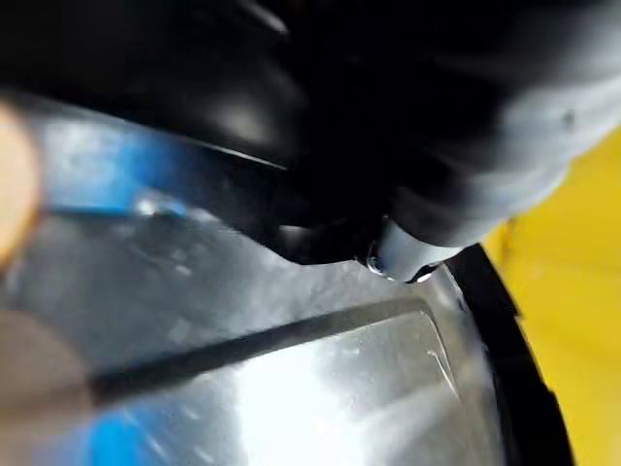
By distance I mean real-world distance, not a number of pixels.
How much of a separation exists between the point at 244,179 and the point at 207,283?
0.030 meters

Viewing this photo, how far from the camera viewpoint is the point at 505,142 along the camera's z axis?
0.046 metres

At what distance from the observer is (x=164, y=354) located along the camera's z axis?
0.071 metres

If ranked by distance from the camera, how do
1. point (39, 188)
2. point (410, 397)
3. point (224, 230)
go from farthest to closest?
point (410, 397), point (224, 230), point (39, 188)

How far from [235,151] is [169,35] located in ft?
0.088

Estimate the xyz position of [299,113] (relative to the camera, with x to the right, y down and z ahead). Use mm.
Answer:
(-4, -30, 70)

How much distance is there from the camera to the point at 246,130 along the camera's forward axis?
7.6 centimetres

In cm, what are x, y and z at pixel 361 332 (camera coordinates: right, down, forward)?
(1.7, 3.5, 11.3)

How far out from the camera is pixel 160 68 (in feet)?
0.212

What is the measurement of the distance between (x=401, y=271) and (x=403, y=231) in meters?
0.016

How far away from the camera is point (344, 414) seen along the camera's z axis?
0.101 m

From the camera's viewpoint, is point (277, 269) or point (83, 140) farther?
point (277, 269)

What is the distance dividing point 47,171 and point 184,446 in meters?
0.068

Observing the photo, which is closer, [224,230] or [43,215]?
[43,215]

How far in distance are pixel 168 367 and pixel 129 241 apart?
0.103ft

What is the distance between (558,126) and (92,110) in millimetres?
91

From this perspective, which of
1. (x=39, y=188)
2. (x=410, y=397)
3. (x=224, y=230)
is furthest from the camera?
(x=410, y=397)

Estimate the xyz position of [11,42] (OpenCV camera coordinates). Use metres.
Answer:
(-0.059, -0.038, 0.055)

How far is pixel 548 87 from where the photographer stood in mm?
39

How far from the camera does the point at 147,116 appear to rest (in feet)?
0.231

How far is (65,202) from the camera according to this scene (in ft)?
0.210

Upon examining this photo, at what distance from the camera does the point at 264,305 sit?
8.9 cm
